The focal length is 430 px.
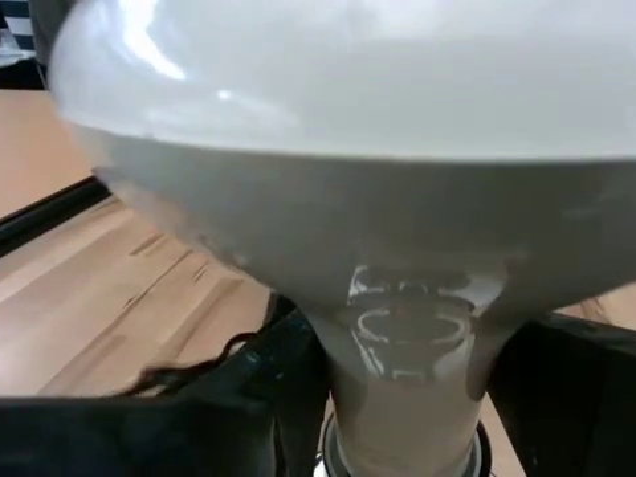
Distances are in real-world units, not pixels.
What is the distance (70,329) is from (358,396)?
0.809 feet

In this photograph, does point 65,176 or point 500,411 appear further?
point 65,176

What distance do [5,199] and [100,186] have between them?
0.096m

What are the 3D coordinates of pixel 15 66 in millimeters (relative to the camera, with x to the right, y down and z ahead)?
(-1531, -871, 2295)

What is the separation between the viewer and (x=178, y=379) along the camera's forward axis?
0.749ft

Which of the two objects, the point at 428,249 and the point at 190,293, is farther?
the point at 190,293

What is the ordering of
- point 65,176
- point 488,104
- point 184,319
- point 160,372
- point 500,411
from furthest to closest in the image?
point 65,176, point 184,319, point 160,372, point 500,411, point 488,104

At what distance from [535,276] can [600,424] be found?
23mm

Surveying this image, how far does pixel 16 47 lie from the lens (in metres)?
2.340

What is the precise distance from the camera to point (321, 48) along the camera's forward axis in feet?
0.143

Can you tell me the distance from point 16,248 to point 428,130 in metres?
0.411

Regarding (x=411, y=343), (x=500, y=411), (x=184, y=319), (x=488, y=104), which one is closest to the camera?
(x=488, y=104)

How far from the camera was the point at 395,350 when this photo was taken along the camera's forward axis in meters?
0.068

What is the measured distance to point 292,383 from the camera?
0.219ft

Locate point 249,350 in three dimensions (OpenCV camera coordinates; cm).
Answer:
(-1.2, 1.9, 7.5)

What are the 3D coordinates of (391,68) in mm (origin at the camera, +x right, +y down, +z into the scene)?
(7, -17, 42)

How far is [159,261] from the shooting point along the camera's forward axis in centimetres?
33.7

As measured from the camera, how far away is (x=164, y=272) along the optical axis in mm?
323

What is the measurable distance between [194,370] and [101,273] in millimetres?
137

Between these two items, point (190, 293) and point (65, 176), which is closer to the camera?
point (190, 293)

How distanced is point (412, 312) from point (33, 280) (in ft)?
1.110

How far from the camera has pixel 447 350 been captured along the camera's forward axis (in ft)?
0.222

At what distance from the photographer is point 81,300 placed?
296mm
